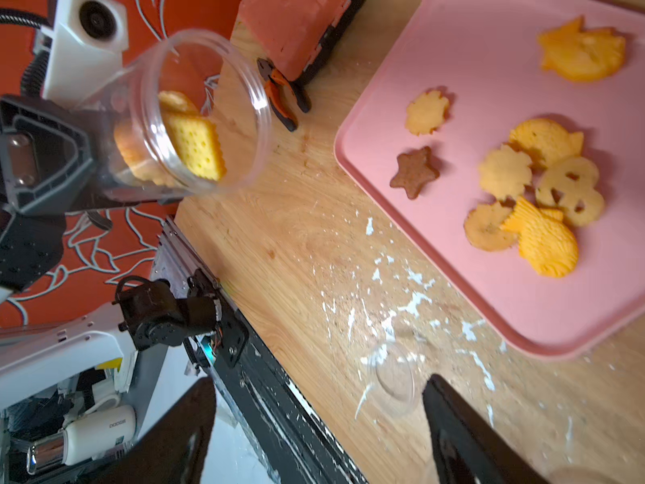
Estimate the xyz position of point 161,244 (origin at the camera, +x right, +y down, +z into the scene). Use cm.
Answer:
(-40.8, 0.6, 68.3)

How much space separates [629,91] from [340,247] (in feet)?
0.907

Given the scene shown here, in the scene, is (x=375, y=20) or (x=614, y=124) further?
(x=375, y=20)

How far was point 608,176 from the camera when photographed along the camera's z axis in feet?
0.665

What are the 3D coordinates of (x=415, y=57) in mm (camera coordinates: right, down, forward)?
(105, -194, 302)

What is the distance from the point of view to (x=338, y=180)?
1.181 ft

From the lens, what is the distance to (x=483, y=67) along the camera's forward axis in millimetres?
259

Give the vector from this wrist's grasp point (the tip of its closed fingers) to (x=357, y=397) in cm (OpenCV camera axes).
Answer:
(4.1, 12.0, 22.5)

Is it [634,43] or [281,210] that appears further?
[281,210]

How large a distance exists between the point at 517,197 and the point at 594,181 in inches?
1.83

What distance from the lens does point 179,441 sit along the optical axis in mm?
73

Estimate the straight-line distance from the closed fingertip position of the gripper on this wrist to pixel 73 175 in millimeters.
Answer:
180

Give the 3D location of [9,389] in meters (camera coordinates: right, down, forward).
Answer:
(-0.374, 0.164, 0.324)

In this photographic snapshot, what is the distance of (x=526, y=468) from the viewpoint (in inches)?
2.44

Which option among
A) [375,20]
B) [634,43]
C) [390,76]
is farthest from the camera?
[375,20]

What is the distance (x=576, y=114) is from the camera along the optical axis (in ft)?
0.708

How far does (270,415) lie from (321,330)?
0.158 meters

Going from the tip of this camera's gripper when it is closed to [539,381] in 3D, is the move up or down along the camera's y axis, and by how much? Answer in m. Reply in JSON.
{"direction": "down", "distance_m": 0.056}

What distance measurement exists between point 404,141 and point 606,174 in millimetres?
167

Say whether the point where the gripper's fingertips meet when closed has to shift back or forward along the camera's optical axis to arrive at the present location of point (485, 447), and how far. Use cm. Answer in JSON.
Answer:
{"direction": "back", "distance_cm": 3.0}

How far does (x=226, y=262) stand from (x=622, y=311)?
50.1cm

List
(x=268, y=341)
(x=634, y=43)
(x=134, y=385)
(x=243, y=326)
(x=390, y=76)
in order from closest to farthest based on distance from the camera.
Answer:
(x=634, y=43)
(x=390, y=76)
(x=268, y=341)
(x=243, y=326)
(x=134, y=385)

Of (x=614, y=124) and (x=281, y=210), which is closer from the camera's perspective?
(x=614, y=124)

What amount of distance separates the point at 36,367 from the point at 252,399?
27.6cm

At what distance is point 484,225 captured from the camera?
236 mm

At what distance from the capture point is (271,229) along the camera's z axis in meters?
0.435

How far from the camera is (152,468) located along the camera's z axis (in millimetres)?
62
